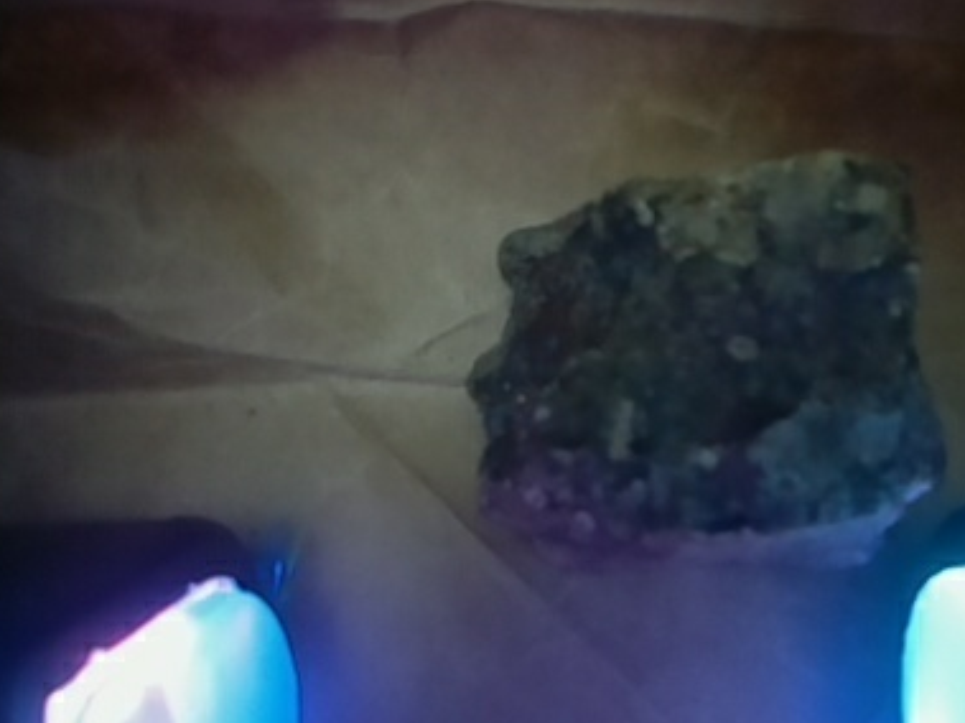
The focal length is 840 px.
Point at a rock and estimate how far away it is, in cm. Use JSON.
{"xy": [701, 388], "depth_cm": 5.4}
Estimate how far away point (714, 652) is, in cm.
6.4
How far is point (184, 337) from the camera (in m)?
0.07
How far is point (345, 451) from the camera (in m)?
0.07
